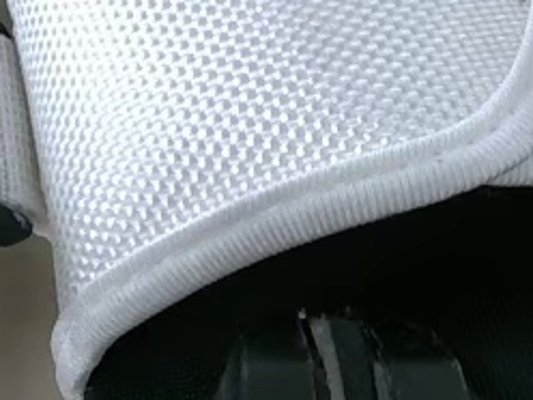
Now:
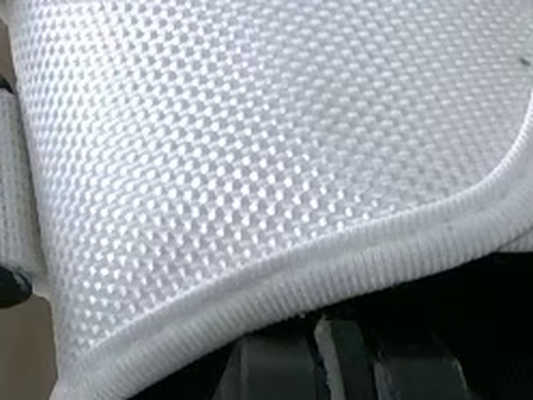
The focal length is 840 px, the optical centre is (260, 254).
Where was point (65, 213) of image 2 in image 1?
[64, 149]
